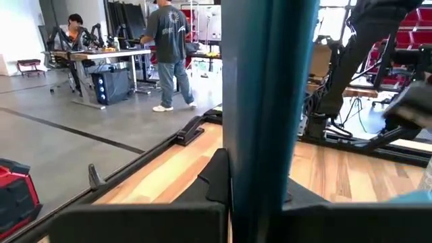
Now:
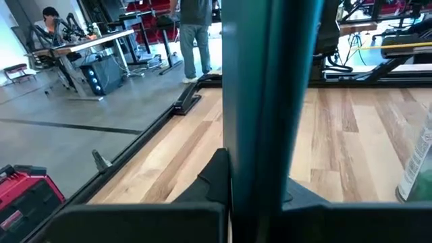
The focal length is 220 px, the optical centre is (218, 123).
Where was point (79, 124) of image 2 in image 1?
[75, 128]
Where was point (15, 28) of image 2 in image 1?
[41, 27]
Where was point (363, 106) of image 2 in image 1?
[358, 173]
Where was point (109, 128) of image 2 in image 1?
[103, 138]
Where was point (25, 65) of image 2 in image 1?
[39, 61]
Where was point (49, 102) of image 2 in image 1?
[51, 101]
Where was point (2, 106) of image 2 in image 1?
[4, 95]
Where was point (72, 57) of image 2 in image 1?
[87, 63]
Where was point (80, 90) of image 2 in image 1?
[85, 95]
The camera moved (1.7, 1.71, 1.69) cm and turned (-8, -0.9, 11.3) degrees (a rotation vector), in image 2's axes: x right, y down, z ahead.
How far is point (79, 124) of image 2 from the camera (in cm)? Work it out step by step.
In image 1: (75, 128)
Lens distortion: small
With the camera's turn undone = (75, 128) rotated by (8, 0.9, -11.3) degrees = (81, 125)
Parallax in x = 81 − 79 = 2 px, too small to triangulate
Depth ≈ 299.1 cm
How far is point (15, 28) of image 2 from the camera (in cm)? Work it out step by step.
In image 1: (41, 27)
Lens distortion: small
With the camera's turn undone = (41, 27) rotated by (8, 0.9, -11.3) degrees = (17, 29)
Parallax in x = 17 − 15 = 2 px, too small to triangulate
Depth ≈ 438.0 cm
